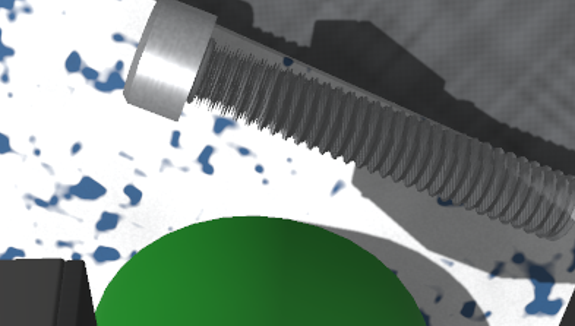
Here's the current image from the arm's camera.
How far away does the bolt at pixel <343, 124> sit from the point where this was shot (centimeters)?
19.7 centimeters
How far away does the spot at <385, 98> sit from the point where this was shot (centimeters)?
21.5 centimeters
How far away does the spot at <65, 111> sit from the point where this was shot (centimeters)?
21.6 centimeters
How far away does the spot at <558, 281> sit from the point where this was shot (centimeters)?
23.3 centimeters
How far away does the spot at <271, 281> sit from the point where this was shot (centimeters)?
20.2 centimeters
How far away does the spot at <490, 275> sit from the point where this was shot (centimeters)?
23.3 centimeters
